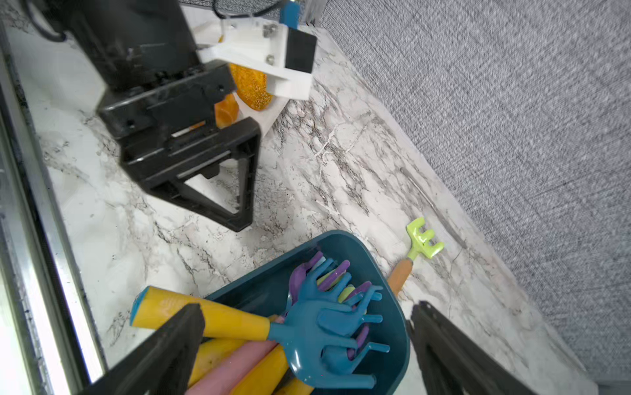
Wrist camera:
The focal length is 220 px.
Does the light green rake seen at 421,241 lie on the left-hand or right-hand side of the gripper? Right.
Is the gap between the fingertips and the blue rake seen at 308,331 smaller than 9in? Yep.
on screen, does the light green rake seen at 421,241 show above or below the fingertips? Above.
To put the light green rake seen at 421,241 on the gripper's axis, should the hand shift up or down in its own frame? Down.
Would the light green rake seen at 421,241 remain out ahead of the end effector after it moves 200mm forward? Yep.
